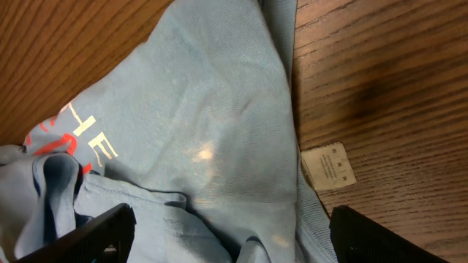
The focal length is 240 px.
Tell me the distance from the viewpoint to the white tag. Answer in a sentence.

The distance from the camera to the white tag is 0.139 meters.

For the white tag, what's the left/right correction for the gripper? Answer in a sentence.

The sideways correction needed to align the end effector with the white tag is 0.056 meters to the right.

